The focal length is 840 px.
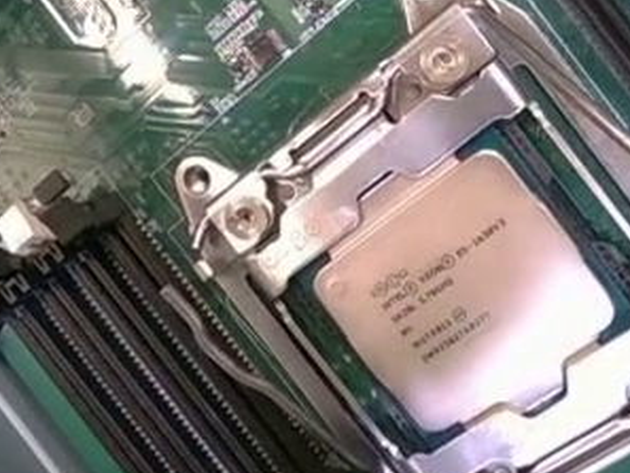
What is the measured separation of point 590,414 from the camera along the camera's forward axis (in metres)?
0.153

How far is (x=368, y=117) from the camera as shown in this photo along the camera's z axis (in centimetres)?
15.3

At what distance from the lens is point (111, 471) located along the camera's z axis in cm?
18.2

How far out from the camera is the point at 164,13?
0.537 ft

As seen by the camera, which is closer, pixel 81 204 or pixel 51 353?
pixel 81 204

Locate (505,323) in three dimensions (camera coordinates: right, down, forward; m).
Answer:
(0.034, 0.016, 0.152)

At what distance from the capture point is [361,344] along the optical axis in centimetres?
15.8

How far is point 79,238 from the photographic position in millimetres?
159

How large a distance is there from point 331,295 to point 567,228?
0.144 feet

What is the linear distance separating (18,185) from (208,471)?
2.91 inches

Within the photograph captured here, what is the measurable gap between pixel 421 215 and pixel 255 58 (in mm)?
44

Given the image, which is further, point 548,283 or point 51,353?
point 51,353

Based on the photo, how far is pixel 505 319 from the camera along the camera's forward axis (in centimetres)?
15.2

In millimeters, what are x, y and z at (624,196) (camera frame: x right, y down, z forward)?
(54, -7, 150)

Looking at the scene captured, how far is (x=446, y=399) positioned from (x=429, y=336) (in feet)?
0.042

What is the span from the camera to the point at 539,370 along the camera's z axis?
15.3 centimetres

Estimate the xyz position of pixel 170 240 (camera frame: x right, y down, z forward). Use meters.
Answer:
(-0.030, 0.001, 0.171)

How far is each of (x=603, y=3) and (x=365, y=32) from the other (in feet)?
0.134

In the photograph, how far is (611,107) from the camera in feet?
0.483

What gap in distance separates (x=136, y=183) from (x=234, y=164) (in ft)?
0.071

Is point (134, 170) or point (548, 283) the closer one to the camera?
point (548, 283)
